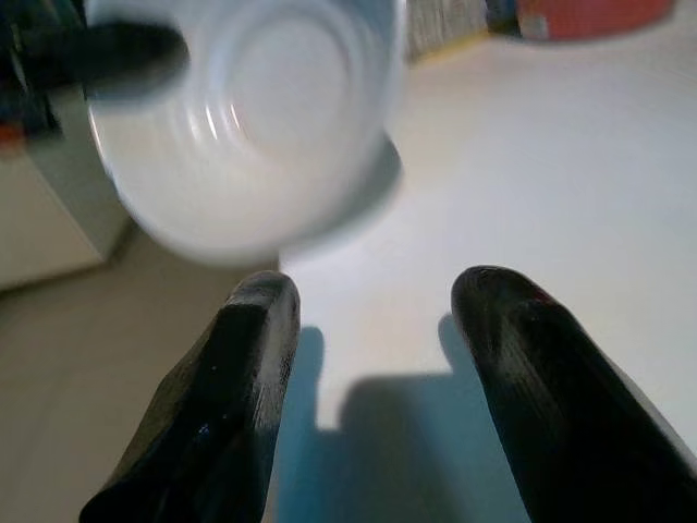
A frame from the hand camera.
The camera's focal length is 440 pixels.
Which is closest to the camera between the spot at pixel (x=176, y=151) and the spot at pixel (x=406, y=438)? spot at pixel (x=406, y=438)
Distance from the spot at pixel (x=31, y=50) to the bowl at pixel (x=252, y=121) (inches)? Just the number. 3.9
Tell me whether the spot at pixel (x=176, y=121) is closer to the camera than the spot at pixel (x=31, y=50). No
Camera-wise, the bowl at pixel (x=252, y=121) or the spot at pixel (x=559, y=355), which is closer? spot at pixel (x=559, y=355)
Distance of the spot at pixel (x=244, y=51) from the lens (inches)? Just the number. 8.9
how far is it the spot at pixel (x=559, y=355) to the spot at pixel (x=176, y=151)
I need it in inches. Just the number. 8.9
Tell me how far into the scene the spot at pixel (x=214, y=22) sits, measured from the camera. I need it in inches. Just the number. 8.8
